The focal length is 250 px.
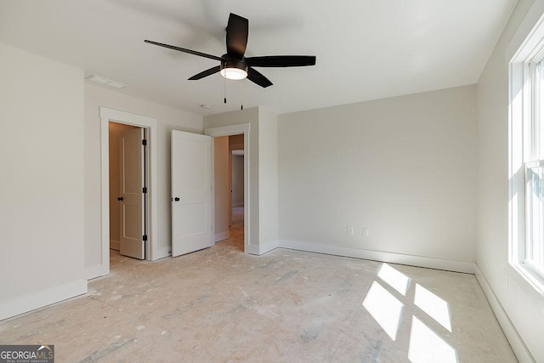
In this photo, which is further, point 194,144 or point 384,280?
point 194,144

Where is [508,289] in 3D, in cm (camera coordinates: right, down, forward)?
(187, 85, 199)

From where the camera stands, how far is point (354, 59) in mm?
2555

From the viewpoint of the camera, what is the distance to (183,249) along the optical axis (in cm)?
420

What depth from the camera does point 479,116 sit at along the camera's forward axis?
306 cm

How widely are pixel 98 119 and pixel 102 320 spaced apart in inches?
96.9

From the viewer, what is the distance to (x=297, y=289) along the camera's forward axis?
287cm

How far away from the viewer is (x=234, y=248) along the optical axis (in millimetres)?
4598

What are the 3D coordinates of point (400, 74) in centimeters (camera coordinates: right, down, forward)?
(151, -126, 294)

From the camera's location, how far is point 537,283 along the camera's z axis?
1535 mm

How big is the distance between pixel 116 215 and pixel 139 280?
70.5 inches

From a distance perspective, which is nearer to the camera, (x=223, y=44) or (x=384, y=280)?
(x=223, y=44)

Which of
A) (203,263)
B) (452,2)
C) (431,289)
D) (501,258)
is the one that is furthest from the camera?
(203,263)

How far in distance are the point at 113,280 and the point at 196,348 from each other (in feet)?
6.40

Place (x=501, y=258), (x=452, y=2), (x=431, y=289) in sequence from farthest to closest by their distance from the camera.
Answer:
1. (x=431, y=289)
2. (x=501, y=258)
3. (x=452, y=2)

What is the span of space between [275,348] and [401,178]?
2.93 metres

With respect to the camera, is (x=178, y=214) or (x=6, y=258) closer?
(x=6, y=258)

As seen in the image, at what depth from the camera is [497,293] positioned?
2.30m

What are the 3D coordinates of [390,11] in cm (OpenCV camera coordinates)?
(87, -125, 184)

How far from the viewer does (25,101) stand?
2432 mm

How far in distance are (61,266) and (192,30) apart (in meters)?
2.71

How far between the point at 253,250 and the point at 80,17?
3.53 meters

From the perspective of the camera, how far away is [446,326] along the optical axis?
6.95ft
